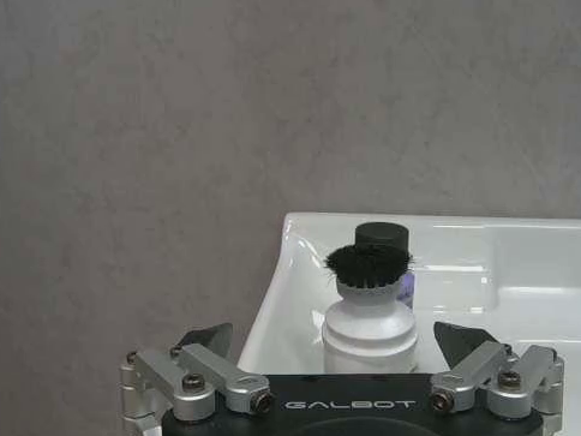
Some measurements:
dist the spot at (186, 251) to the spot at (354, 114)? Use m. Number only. 0.24
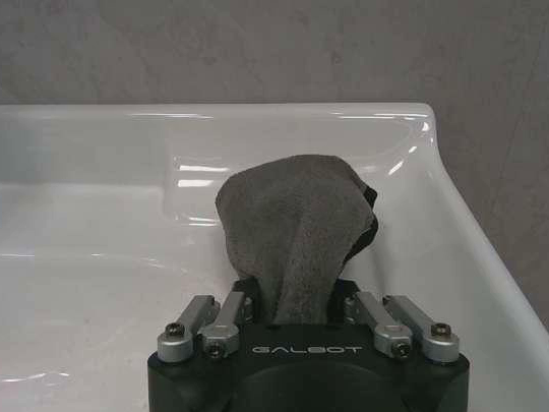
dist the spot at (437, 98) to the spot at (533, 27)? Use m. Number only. 0.08
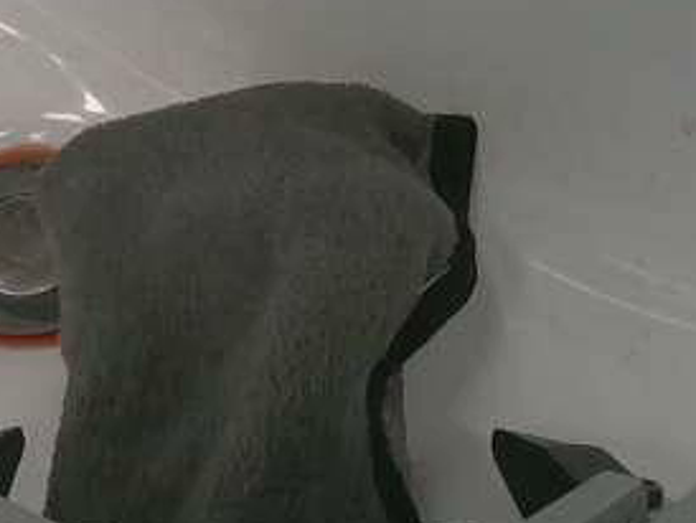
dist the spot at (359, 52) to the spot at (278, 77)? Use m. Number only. 0.03
